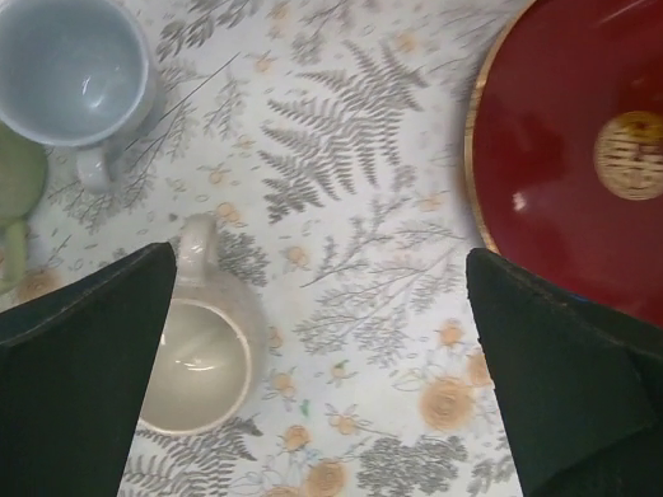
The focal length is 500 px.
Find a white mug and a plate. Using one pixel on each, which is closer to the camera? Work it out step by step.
White mug: pixel (66, 65), depth ≈ 30.3 cm
Plate: pixel (597, 192), depth ≈ 38.9 cm
Depths: 30.3 < 38.9
Answer: white mug
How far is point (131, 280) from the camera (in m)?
0.118
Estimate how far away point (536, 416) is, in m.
0.100
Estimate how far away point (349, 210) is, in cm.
37.1
